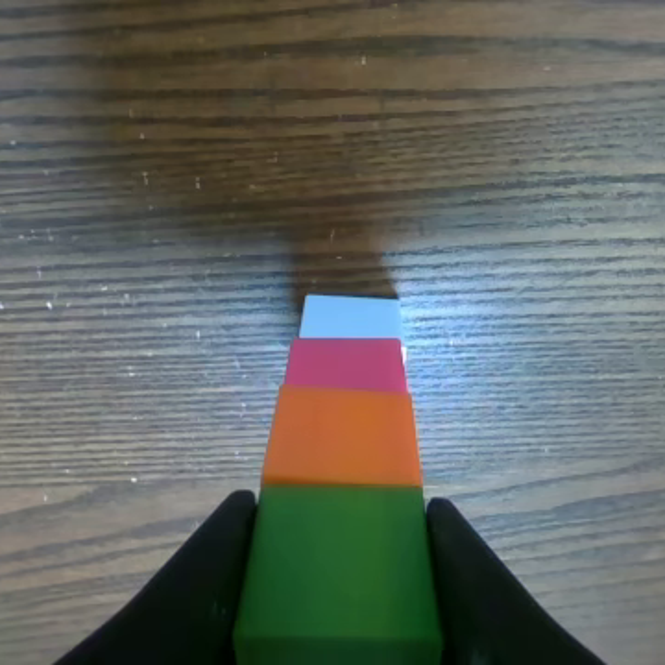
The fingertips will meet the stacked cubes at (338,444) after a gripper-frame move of 0.0 centimeters to the right, 1.1 centimeters up and 0.8 centimeters forward.
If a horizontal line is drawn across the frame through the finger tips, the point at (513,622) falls below it.
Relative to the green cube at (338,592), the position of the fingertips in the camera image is higher.
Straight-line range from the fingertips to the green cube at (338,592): 2.4 centimeters.
